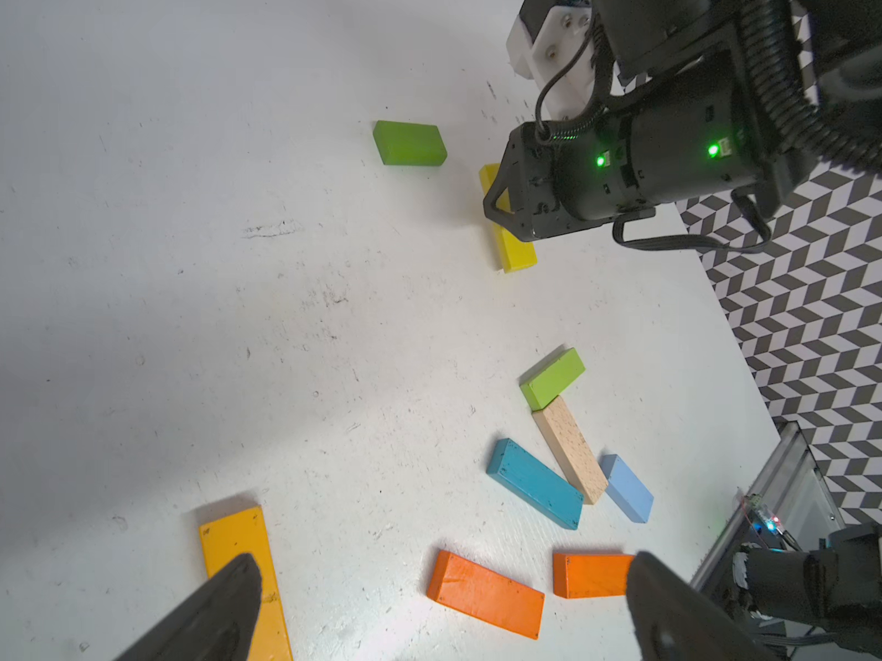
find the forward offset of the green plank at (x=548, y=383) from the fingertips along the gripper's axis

~223 mm

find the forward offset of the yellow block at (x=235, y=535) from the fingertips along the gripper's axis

~69 mm

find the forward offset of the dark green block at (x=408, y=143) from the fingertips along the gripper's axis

~299 mm

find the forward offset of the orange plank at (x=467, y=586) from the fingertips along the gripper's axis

~93 mm

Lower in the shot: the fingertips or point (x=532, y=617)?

Point (x=532, y=617)

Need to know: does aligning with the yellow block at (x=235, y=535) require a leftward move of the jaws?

Yes

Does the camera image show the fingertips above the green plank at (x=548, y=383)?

No

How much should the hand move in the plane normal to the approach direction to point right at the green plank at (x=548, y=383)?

Right by 111 mm, down by 87 mm

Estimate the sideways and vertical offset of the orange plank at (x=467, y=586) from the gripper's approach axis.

Right by 28 mm, down by 155 mm

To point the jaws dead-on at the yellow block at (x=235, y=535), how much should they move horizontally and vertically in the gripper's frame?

Left by 98 mm, down by 79 mm

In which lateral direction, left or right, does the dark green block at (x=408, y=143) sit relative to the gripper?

Left

